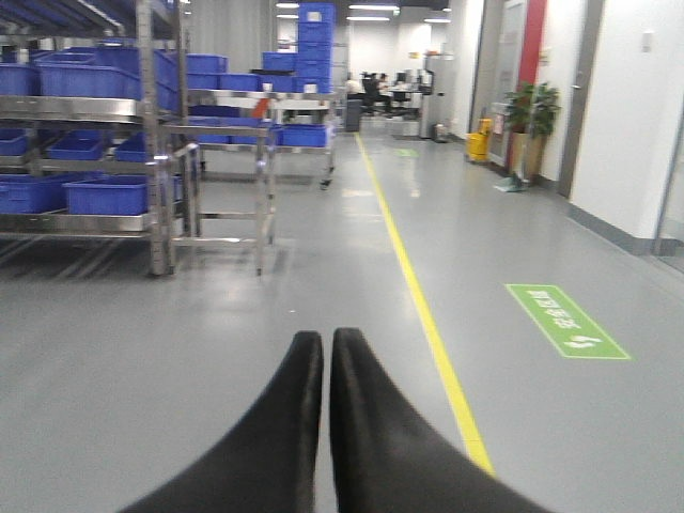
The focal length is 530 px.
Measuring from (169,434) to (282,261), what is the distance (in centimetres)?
153.3

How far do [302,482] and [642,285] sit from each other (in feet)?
10.549

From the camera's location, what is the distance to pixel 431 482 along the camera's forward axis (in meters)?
0.064

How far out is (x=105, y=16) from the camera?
8.939 ft

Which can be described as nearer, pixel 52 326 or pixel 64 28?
pixel 52 326

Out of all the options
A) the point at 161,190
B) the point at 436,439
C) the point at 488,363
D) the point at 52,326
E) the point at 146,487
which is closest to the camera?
the point at 436,439

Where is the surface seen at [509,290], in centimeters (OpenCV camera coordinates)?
(90.1, 29.6, 271.7)

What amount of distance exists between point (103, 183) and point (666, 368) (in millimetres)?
2617

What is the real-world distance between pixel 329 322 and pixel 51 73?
5.340 ft

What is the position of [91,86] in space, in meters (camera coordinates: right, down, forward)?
(-1.064, -0.645, 2.345)

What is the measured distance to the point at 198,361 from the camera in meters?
1.961

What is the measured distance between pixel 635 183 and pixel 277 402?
379.2cm

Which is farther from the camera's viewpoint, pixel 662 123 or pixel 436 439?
pixel 662 123

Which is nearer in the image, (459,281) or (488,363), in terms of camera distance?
(488,363)

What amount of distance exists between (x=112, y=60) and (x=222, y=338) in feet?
4.653

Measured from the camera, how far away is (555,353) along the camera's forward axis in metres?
2.096

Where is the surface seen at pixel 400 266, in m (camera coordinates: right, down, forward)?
(0.382, 0.194, 2.997)

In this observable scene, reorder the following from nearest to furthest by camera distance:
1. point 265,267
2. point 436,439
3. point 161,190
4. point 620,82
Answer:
point 436,439, point 161,190, point 265,267, point 620,82

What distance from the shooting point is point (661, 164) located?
3178 mm

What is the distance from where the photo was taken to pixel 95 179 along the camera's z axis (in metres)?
2.848

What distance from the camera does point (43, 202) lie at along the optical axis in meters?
2.612

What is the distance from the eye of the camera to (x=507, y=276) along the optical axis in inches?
114.54

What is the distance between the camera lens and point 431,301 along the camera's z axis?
2.536 m
